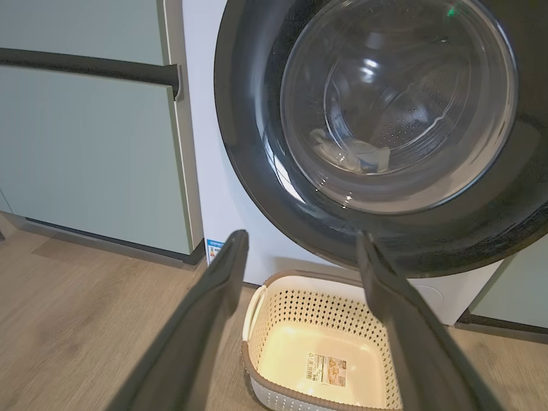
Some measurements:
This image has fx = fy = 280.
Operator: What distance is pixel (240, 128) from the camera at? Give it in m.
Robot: 0.425 metres or so.
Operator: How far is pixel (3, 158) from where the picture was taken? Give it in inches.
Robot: Roughly 25.9 inches.
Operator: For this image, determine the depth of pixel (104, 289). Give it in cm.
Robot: Approximately 72.4 centimetres.
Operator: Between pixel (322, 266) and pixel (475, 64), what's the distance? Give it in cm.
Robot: 43.5 centimetres or so.
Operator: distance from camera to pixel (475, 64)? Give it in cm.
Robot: Somewhere near 31.5 centimetres.
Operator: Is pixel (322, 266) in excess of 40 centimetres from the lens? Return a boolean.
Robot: true
